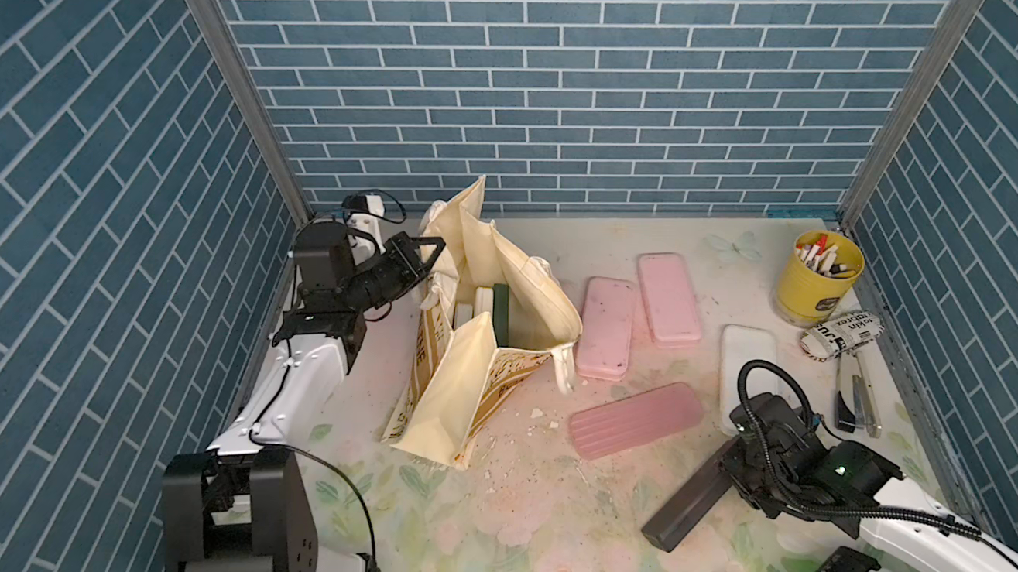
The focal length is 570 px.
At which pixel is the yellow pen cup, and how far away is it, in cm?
(821, 267), 101.6 cm
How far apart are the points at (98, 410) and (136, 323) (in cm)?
12.0
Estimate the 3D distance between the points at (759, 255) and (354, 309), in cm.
83.2
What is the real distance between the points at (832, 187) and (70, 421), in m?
1.335
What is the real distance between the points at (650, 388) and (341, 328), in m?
0.548
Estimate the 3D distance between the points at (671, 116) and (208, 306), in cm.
87.5
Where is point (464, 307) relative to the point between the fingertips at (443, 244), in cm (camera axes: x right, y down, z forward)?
0.8, 10.3, 13.2
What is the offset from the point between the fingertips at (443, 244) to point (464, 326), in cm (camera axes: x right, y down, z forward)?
5.1, 10.7, -12.9
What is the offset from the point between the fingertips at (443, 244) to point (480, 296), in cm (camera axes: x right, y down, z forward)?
3.4, 8.5, 15.0
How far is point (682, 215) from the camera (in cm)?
127.2
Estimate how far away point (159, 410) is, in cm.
81.1
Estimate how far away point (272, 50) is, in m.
0.971
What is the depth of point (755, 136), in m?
1.116
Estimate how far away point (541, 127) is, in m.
1.098
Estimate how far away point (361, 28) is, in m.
0.944
